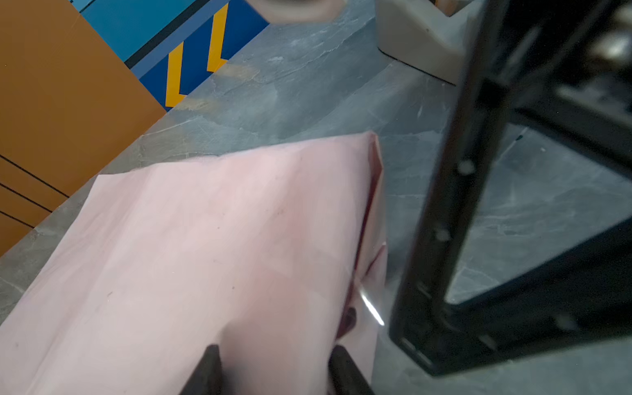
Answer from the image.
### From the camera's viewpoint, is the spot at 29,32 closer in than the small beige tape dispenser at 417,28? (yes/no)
no

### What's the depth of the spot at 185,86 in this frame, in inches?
approx. 16.0 in

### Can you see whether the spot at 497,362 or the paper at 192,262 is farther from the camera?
the paper at 192,262

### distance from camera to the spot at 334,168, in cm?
approx. 10.8 cm

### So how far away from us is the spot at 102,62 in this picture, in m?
approx. 0.334 m

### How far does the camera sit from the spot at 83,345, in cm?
approx. 11.1 cm

